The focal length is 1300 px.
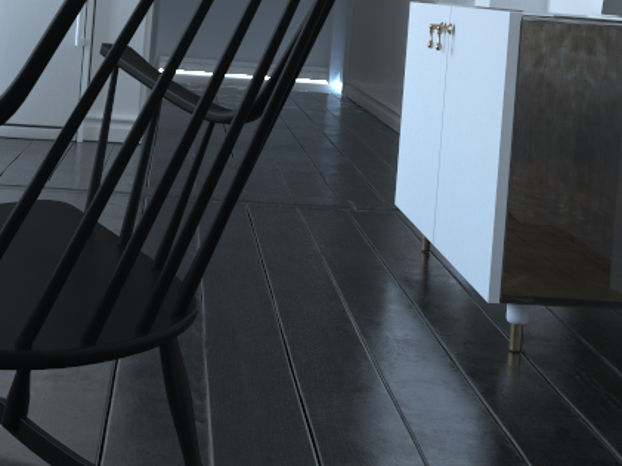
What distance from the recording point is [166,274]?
1567 mm

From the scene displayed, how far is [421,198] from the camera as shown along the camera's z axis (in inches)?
140

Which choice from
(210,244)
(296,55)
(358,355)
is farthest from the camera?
(358,355)

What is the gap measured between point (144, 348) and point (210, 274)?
1.81 metres

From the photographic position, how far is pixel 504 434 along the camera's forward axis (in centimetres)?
238

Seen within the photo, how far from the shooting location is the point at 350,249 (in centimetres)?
388

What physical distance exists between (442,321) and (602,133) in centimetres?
493

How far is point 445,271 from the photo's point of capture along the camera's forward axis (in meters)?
3.68

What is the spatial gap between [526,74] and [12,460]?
18.7 feet

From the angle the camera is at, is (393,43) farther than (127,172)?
Yes

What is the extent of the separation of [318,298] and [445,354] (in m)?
0.49

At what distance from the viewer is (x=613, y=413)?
2.55 m

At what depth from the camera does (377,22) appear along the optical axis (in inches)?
321

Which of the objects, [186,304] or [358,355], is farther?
[358,355]

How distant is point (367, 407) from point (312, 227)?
5.74 ft

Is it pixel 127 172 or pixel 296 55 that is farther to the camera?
pixel 127 172

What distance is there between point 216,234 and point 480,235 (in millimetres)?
1363

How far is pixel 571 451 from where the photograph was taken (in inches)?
91.2

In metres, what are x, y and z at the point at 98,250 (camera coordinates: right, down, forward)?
(-0.30, 0.02, 1.85)

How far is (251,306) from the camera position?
312 centimetres

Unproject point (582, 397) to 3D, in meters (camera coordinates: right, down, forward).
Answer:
(0.53, 0.31, 2.63)

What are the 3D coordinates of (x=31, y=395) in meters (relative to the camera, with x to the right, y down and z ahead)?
(-0.49, 0.28, 2.37)

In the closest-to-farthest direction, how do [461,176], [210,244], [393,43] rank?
[210,244] < [461,176] < [393,43]
